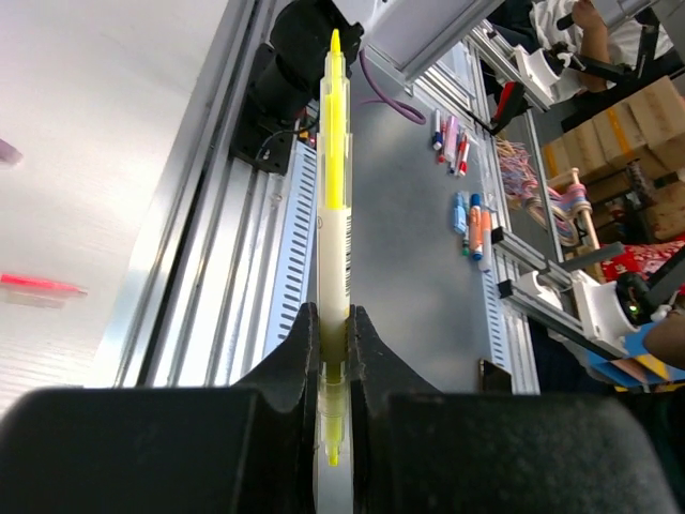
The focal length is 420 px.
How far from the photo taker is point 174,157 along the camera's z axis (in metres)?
0.415

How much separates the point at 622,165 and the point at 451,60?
10.179 feet

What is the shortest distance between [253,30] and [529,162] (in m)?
2.256

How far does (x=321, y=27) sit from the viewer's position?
0.401 metres

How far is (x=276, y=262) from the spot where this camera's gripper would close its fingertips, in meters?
0.299

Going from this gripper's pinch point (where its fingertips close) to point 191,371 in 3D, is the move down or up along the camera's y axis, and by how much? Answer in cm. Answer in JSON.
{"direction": "down", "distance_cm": 7.2}

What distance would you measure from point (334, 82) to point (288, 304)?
13.27 inches

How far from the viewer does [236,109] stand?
1.598ft

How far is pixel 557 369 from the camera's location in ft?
2.652

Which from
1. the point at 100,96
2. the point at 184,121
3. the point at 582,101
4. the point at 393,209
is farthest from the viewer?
the point at 582,101

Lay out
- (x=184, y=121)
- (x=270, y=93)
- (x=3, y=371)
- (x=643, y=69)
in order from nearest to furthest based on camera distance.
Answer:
(x=3, y=371) → (x=184, y=121) → (x=270, y=93) → (x=643, y=69)

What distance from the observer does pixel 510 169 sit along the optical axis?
8.121 ft

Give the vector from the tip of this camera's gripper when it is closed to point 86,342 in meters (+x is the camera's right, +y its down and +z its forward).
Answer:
(-0.188, 0.040, 0.154)

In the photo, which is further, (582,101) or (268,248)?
(582,101)

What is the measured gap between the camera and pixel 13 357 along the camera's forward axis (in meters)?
0.273

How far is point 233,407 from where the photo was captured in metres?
0.041

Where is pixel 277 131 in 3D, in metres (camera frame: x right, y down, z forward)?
(-0.078, -0.153, 0.492)

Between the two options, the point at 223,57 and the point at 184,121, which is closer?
the point at 184,121

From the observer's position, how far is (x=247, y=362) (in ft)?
1.239

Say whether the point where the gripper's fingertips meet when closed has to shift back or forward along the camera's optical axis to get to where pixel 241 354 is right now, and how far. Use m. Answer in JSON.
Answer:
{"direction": "forward", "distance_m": 0.228}

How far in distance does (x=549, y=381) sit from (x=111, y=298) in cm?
75.1

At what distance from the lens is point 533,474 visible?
0.030m

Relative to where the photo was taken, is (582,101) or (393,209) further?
(582,101)

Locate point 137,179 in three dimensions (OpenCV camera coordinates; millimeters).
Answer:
(-188, -74, 377)

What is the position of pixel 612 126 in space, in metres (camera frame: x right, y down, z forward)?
(2.232, -1.115, 3.429)

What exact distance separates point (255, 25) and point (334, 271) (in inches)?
22.63

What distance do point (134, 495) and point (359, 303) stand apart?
18.39 inches
